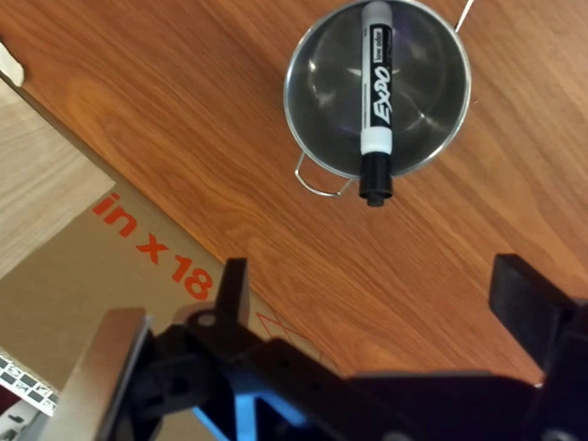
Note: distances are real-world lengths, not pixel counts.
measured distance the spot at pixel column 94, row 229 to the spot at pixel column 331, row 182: 179 mm
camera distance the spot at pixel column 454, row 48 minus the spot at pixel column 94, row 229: -102 mm
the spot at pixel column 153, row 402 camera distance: 104 mm
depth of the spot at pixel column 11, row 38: 332 mm
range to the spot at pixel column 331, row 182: 340 mm
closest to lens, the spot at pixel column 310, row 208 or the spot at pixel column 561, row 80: the spot at pixel column 561, row 80
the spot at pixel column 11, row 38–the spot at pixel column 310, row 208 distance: 256 mm
